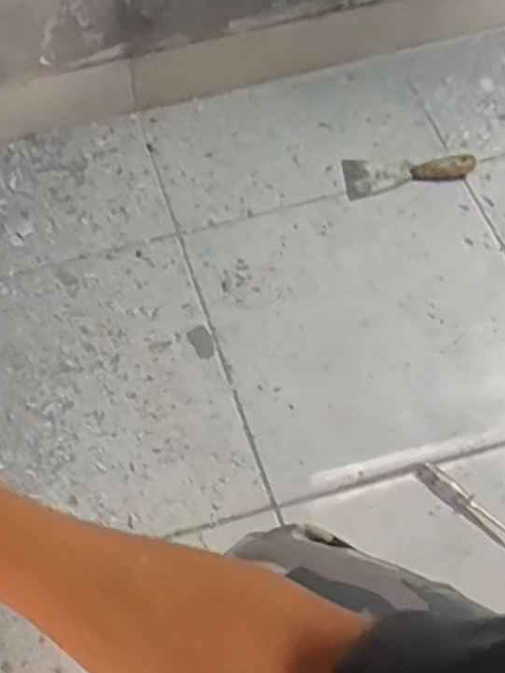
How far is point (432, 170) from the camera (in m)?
1.020
